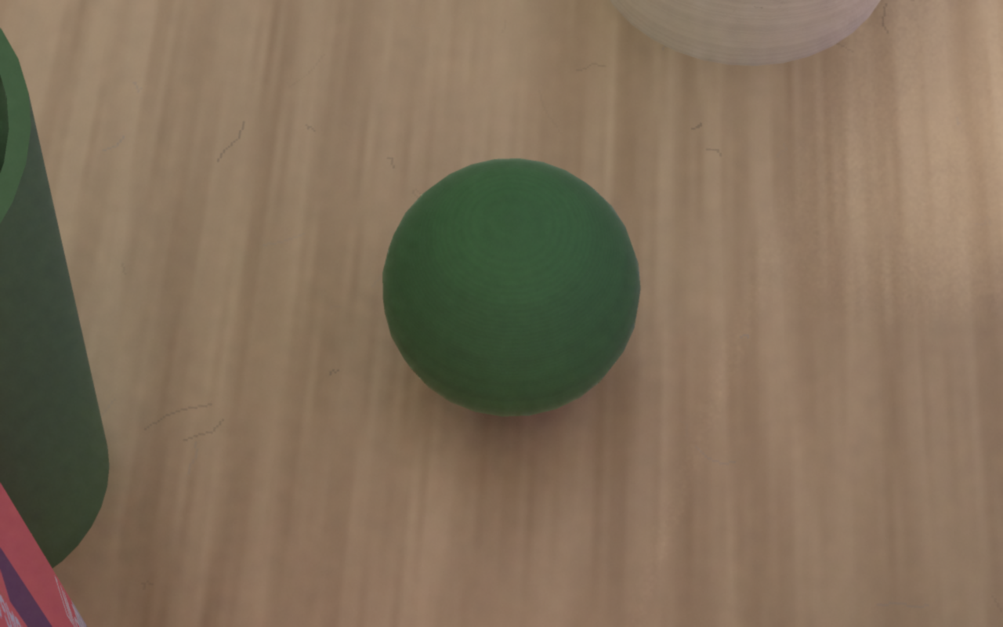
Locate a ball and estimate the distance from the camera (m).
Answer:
(511,287), 0.317 m

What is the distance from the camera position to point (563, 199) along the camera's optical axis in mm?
325

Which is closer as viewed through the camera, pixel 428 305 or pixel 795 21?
pixel 428 305

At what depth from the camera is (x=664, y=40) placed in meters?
0.394

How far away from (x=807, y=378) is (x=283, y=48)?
5.22 inches

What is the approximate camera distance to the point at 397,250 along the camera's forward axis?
0.331 meters

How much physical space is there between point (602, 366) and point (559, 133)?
0.072m

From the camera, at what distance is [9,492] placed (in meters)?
0.301

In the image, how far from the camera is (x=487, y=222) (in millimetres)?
320

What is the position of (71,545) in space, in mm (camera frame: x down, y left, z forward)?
(43, 79, 339)

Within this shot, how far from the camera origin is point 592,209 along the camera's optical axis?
328 millimetres

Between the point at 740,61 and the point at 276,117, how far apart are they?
0.325 feet

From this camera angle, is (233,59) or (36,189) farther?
(233,59)

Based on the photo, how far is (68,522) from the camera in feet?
1.084

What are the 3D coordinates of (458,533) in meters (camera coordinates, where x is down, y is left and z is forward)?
(0.041, 0.008, 0.343)

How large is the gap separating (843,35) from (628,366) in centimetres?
9.2

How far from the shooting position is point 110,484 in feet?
1.142

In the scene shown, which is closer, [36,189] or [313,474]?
[36,189]
